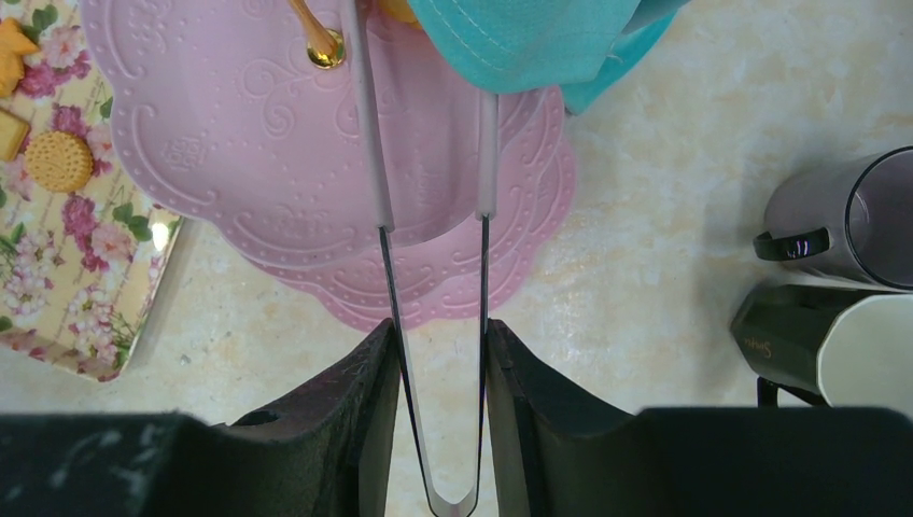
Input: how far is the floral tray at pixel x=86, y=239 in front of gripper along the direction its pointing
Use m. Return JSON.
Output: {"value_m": 0.176}
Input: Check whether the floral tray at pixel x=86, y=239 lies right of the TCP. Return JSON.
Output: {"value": false}
